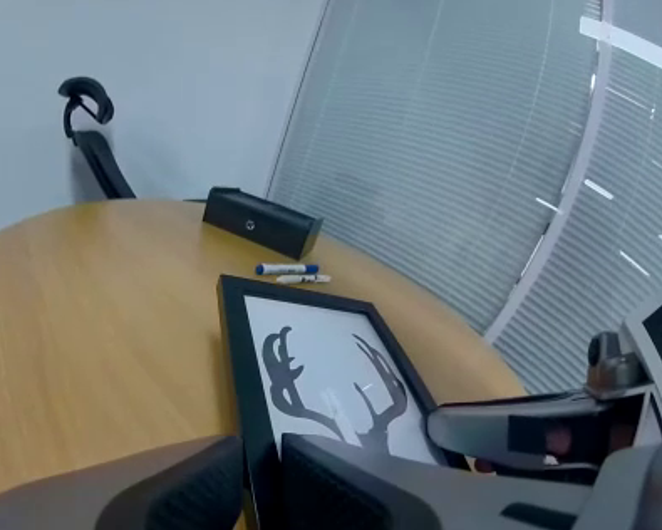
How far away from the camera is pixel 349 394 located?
13.9 cm

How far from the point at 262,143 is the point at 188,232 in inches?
43.34

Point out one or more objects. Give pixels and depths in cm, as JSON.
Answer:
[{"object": "black box", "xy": [260, 220], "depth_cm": 53.8}]

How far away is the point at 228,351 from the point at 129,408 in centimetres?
9.0

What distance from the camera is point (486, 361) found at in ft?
1.627

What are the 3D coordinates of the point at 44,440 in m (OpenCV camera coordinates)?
(-0.160, 0.096, 0.062)

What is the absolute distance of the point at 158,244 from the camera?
0.361 metres

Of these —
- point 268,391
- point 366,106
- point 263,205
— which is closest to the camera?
point 268,391

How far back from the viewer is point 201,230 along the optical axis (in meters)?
0.502

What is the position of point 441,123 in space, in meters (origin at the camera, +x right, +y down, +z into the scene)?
(0.395, -0.491, 0.856)

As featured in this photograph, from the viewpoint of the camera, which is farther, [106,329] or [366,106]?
[366,106]

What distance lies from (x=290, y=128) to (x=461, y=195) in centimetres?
89.2

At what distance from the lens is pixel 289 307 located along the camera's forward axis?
168 millimetres

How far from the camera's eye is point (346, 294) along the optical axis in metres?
0.465

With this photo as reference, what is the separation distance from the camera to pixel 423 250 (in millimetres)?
908

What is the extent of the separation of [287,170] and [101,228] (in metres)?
1.056

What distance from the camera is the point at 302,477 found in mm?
73

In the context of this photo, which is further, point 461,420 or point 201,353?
point 201,353
